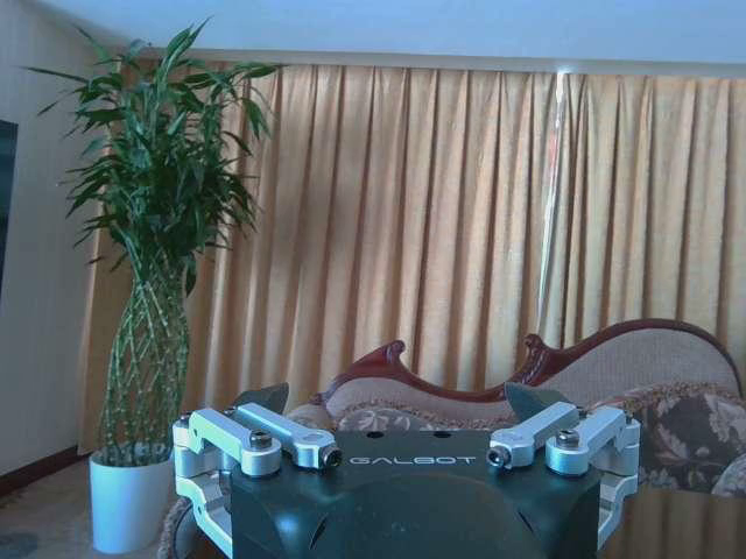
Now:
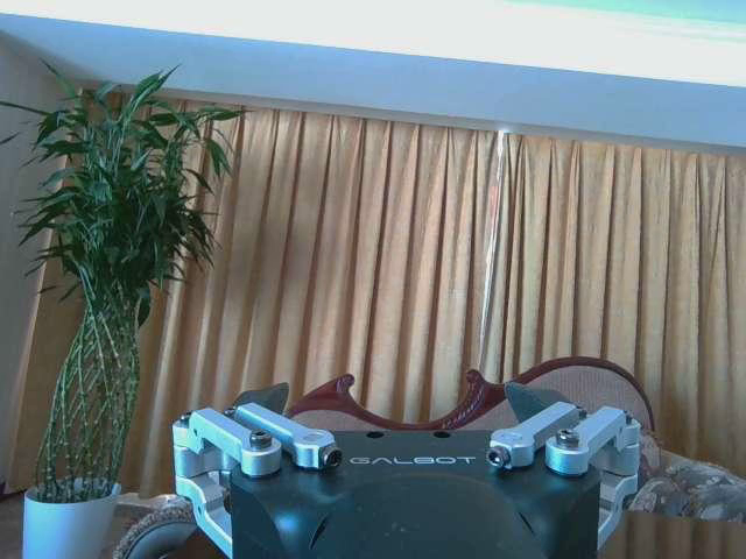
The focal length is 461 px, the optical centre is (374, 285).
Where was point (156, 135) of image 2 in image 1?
[192, 98]
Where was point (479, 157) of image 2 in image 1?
[536, 103]
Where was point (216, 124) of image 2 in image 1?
[253, 82]
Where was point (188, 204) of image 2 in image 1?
[227, 168]
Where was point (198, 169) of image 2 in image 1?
[238, 132]
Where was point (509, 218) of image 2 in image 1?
[571, 169]
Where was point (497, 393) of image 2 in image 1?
[560, 358]
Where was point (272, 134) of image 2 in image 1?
[311, 92]
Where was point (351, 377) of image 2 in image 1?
[401, 344]
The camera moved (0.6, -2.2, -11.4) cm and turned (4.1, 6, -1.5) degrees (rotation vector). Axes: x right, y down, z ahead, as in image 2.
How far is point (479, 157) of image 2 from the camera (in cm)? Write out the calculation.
Match in image 1: (536, 103)
Lens distortion: small
With the camera's turn undone = (536, 103) rotated by (-4.1, -6, 1.5) degrees = (484, 148)
Parallax in y = 148 - 157 = -9 px, too small to triangulate
Depth ≈ 268.1 cm
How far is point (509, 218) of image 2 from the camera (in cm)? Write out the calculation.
Match in image 1: (571, 169)
Lens distortion: small
With the camera's turn undone = (571, 169) rotated by (-4.1, -6, 1.5) degrees = (516, 211)
Parallax in x = 516 - 509 = 7 px, too small to triangulate
Depth ≈ 266.0 cm
